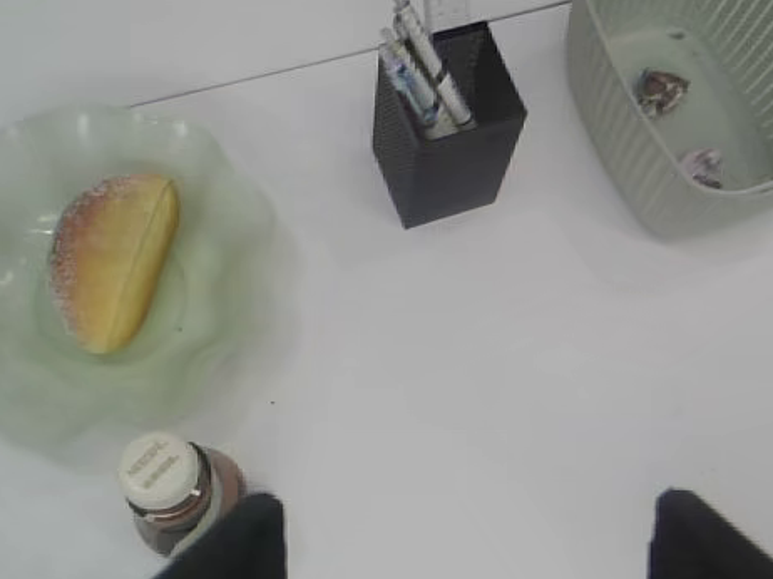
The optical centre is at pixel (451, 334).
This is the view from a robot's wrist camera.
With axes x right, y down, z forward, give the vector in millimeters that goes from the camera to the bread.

(-200, -61, 488)

